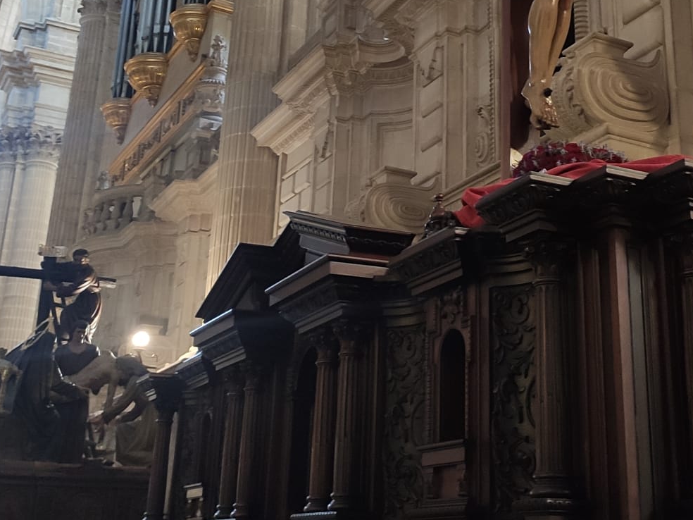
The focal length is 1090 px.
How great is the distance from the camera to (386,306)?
123 inches

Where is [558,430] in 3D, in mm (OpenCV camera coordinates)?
(441, 353, 2265)

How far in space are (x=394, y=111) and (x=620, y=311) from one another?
723 cm

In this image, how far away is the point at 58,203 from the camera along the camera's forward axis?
19474mm

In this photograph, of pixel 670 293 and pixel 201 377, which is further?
pixel 201 377

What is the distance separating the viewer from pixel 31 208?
2638 centimetres

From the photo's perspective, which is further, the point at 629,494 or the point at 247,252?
the point at 247,252

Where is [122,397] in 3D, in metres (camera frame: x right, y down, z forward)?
(-1.50, 0.92, 7.67)

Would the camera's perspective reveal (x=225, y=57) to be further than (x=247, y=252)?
Yes

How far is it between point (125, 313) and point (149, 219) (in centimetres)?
143

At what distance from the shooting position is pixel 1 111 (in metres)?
33.7

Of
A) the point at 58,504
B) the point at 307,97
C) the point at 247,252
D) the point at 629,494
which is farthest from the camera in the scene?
the point at 307,97

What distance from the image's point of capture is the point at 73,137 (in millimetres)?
20044

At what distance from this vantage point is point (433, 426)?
2.76 metres

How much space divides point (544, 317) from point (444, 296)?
20.0 inches

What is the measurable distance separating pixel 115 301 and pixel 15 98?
1341 cm

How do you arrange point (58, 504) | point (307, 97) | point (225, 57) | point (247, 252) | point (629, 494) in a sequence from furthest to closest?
point (225, 57) > point (307, 97) > point (58, 504) > point (247, 252) > point (629, 494)

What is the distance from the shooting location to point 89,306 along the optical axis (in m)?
8.57

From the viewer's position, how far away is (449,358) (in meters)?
2.83

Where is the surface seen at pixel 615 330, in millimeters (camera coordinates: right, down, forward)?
(556, 146, 2231)

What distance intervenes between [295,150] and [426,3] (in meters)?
2.79

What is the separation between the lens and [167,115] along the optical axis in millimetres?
15277

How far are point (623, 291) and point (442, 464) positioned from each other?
2.24 feet
